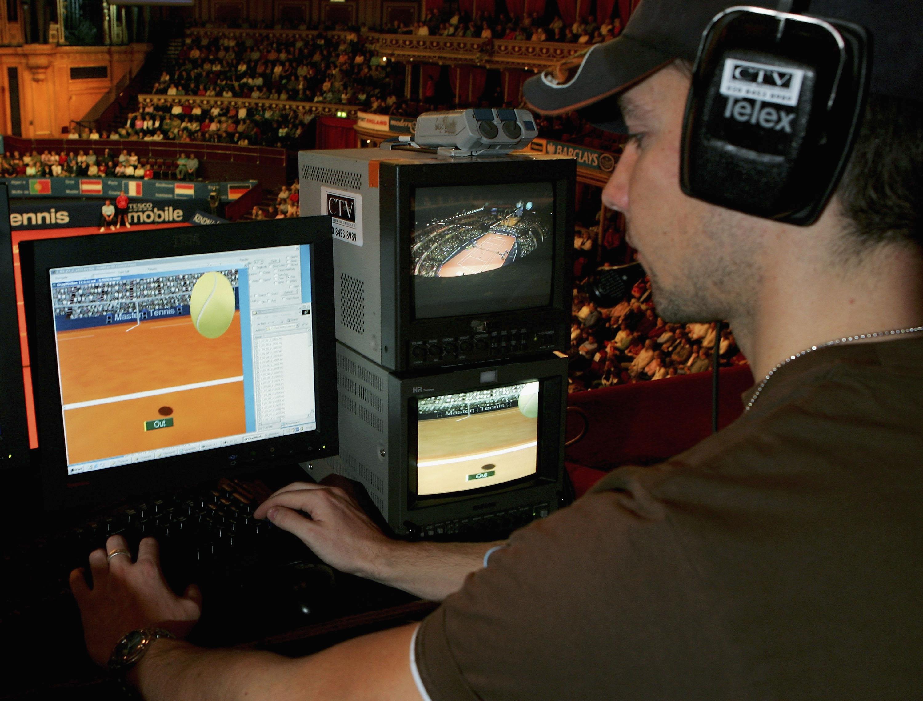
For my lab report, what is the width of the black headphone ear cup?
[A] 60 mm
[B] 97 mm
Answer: B
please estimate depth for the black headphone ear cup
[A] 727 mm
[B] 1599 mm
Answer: A
